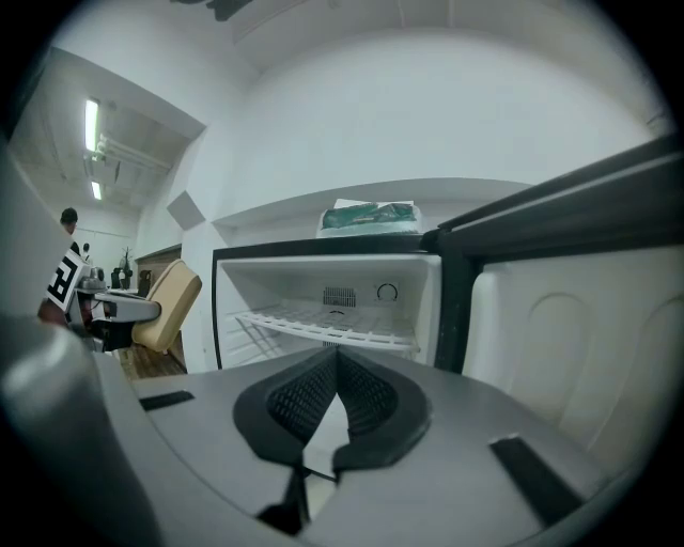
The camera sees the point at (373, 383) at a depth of 6.8 centimetres.
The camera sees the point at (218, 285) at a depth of 27.9 centimetres.
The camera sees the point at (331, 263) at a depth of 21.1 centimetres.
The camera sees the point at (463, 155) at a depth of 35.8 centimetres.
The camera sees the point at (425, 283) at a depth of 17.2 centimetres.
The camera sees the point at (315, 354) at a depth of 9.5 centimetres.
